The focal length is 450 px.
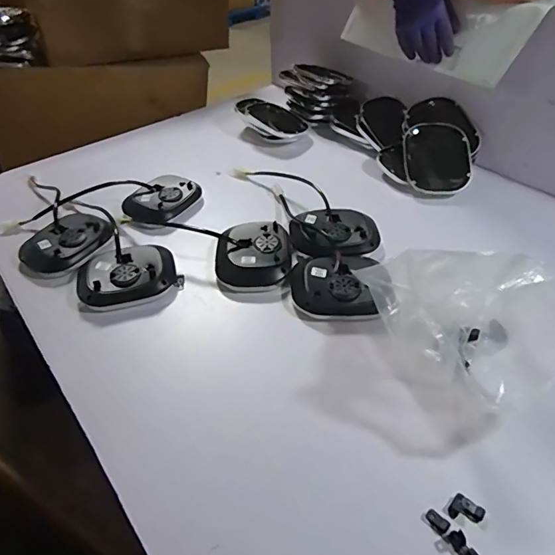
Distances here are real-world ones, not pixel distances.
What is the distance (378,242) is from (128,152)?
62.4 centimetres

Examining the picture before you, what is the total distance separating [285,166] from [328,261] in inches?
14.35

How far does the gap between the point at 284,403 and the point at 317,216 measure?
1.029 feet

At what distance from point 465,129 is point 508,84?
0.320 ft

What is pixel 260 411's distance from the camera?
0.529m

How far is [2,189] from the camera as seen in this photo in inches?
33.17

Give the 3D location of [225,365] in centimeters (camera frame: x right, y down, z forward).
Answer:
(-6.6, 10.9, 56.9)

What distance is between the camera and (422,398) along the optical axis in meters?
0.523

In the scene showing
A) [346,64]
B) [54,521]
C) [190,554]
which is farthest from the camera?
[346,64]

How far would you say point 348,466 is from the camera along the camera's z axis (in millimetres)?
482

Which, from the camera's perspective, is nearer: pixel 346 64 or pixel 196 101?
pixel 346 64

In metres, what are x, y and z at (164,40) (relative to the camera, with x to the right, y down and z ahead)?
(-0.321, -0.671, 1.200)

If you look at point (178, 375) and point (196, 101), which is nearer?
point (178, 375)

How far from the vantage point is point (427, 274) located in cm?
50.5

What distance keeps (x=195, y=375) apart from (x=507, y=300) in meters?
0.397

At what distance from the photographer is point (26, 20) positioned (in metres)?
1.002

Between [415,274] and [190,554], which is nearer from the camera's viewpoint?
[190,554]

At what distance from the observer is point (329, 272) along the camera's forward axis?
2.072 ft

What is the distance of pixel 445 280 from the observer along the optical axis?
492 millimetres

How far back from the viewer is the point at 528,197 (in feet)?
2.673

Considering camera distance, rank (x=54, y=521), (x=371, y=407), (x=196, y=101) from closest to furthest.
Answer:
(x=371, y=407) < (x=54, y=521) < (x=196, y=101)

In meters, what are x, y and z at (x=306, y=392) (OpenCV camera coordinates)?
(0.034, 0.135, 0.545)

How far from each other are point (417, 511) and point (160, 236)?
51.8 cm
